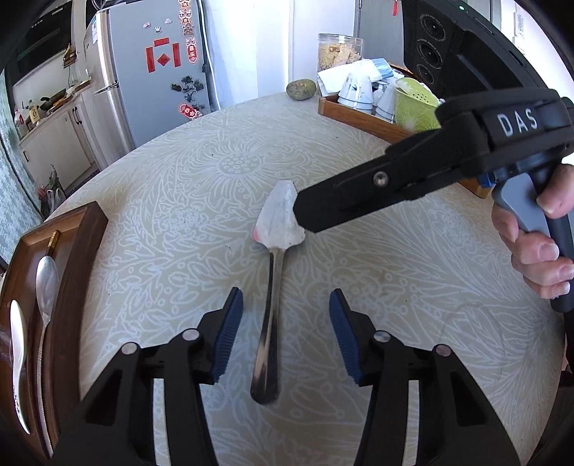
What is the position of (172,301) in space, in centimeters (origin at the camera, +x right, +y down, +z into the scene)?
(-7.3, 4.2, 12.5)

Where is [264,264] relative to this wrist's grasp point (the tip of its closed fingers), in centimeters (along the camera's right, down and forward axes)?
(-1.3, -1.7, 1.4)

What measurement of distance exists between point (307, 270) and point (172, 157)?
0.731 ft

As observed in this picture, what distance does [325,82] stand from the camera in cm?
32.2

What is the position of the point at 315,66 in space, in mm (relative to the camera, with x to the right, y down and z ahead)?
(141, -782, 777)

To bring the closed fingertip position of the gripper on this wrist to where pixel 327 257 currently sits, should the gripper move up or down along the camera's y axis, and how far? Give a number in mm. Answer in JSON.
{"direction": "up", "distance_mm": 21}

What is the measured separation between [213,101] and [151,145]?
0.667 m

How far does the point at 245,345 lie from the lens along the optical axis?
4.35 inches

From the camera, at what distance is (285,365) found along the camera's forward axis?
0.340ft

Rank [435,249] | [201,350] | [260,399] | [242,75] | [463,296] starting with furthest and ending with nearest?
[242,75]
[435,249]
[463,296]
[260,399]
[201,350]

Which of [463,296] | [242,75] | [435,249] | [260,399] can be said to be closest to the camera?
[260,399]

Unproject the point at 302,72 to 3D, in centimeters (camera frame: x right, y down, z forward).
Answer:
(7.7, -71.4, 75.6)

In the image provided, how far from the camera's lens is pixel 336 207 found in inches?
3.18

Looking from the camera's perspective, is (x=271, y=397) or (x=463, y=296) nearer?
(x=271, y=397)

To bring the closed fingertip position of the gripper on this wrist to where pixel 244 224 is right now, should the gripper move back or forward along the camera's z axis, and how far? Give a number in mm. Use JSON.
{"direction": "forward", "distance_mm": 36}

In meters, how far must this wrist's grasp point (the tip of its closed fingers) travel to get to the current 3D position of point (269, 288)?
0.010

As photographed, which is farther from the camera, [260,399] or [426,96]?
[426,96]

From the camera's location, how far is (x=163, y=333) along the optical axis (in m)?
0.111

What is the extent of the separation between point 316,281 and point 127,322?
13.1 cm

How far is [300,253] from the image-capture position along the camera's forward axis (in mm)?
150

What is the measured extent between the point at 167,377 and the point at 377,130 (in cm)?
33.7

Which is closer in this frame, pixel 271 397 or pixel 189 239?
pixel 271 397

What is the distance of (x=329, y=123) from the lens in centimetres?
29.5

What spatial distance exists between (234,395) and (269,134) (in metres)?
0.279

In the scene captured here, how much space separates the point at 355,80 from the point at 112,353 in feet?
1.452

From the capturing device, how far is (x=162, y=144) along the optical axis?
0.270 m

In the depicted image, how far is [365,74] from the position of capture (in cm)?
28.0
